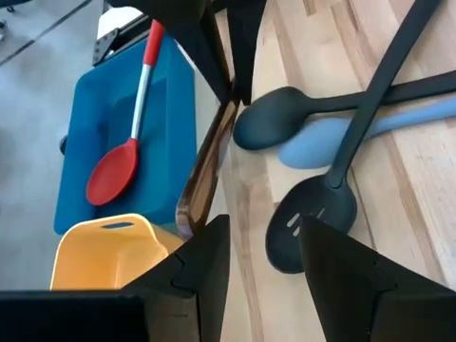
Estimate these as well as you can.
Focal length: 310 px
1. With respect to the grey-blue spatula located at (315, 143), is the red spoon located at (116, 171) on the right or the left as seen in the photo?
Left
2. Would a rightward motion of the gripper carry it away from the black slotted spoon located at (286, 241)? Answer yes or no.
No
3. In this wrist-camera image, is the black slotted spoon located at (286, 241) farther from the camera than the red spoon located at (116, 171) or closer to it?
Closer
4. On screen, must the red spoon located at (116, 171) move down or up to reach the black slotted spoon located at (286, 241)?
Down
